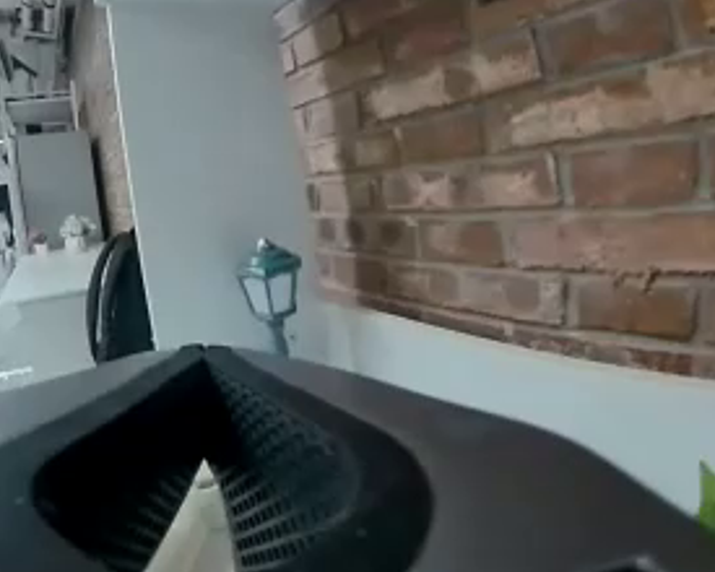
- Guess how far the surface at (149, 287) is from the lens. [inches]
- Around 16.7 in.
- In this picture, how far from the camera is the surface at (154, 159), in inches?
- Around 15.6 in.
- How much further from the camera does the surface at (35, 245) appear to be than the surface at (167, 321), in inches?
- Around 52.8 in.
